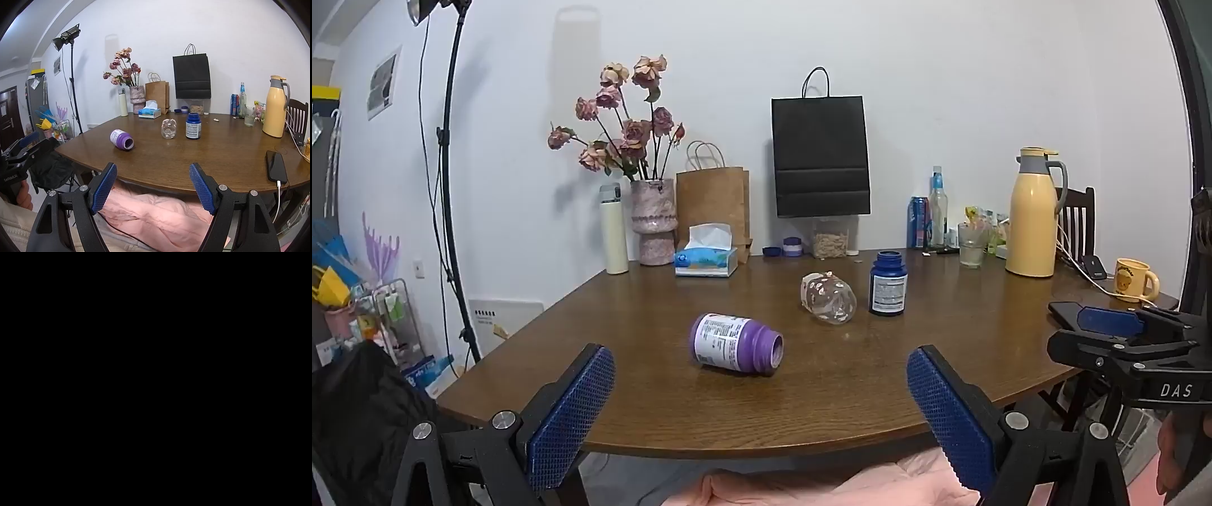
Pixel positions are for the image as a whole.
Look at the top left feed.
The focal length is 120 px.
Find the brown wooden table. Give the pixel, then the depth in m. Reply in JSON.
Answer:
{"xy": [213, 155], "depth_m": 0.343}

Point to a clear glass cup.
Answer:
(169,128)

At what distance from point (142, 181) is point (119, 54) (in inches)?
36.04

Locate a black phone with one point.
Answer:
(276, 167)

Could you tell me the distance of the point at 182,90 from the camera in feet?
2.64

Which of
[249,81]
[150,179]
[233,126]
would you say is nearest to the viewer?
[150,179]

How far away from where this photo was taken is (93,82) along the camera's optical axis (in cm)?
122.5

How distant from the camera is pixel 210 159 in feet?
1.06

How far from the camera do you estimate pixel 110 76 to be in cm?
110.8

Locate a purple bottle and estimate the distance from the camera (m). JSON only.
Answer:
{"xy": [122, 139], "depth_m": 0.397}

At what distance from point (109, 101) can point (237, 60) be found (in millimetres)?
1306

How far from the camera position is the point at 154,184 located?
0.26 m

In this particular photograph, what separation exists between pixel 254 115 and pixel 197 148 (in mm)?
489

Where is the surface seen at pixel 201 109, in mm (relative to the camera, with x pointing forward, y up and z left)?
(826, 162, -357)

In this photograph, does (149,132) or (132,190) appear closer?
(132,190)

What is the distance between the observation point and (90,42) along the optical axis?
1027 millimetres

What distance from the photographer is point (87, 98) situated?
4.423 ft

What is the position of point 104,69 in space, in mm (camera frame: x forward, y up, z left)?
(1103, 678, 531)

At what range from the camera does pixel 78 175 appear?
0.54 m

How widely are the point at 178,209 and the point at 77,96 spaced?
179.6 cm

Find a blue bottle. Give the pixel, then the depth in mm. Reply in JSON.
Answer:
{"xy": [193, 126], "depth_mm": 444}

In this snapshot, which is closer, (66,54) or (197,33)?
(197,33)
